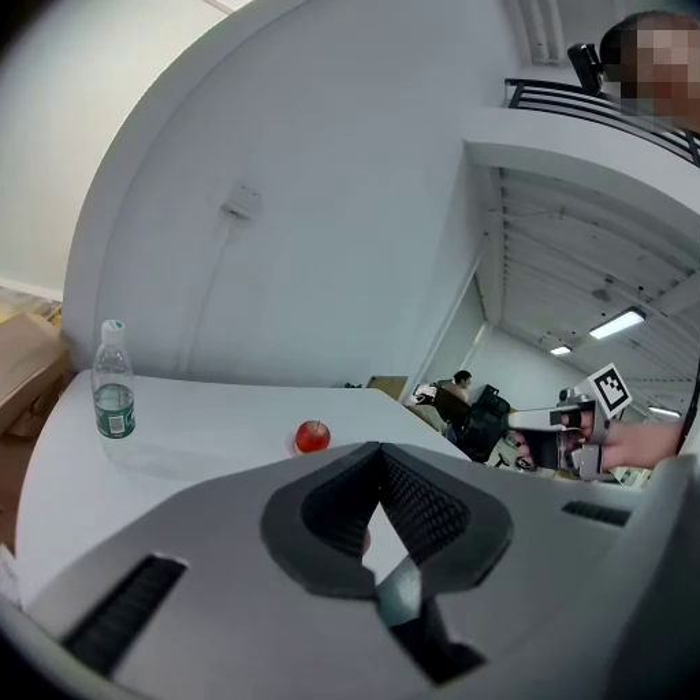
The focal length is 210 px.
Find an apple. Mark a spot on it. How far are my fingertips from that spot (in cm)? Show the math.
Where the fingertips would meet: pixel (393, 442), depth ≈ 11.0 cm
Apple: pixel (313, 435), depth ≈ 42.2 cm
Forward = object depth − fingertip depth = 42.2 − 11.0 = 31.2 cm
Right of the fingertips ≈ -15.2 cm
Down from the fingertips ≈ 14.0 cm
Total distance = √(forward² + right² + down²) = √(31.2² + (-15.2)² + 14.0²) = 37.4 cm
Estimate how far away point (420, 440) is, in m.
0.744
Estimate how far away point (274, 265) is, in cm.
56.9
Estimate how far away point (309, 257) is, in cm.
64.9
